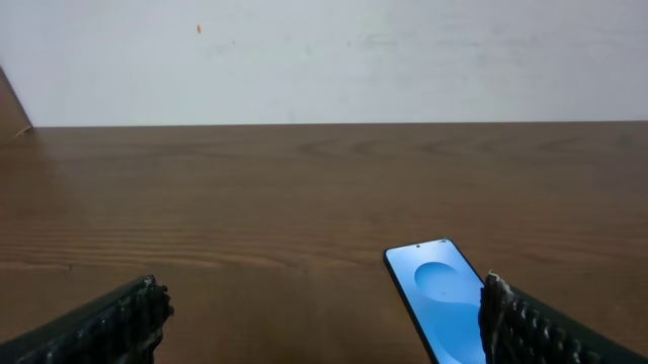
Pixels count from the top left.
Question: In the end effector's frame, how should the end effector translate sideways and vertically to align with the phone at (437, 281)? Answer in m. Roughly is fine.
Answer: 0.10 metres right / 0.14 metres down

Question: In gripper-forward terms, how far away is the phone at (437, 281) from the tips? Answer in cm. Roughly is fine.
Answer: 16 centimetres

